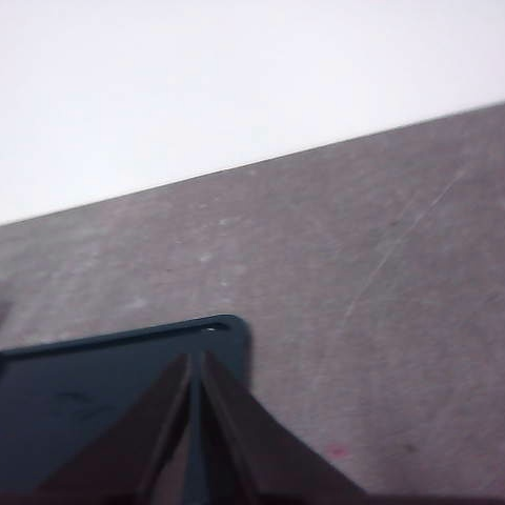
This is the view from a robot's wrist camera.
the black tray seen at [59, 395] forward offset from the jaw tips along the approach axis (mm)	193
the black tray seen at [59, 395] left-right offset from the fingertips (mm; positive means left)	101
vertical error from the tool axis to the black tray seen at [59, 395], wrist view (mm; count up as positive)	-160
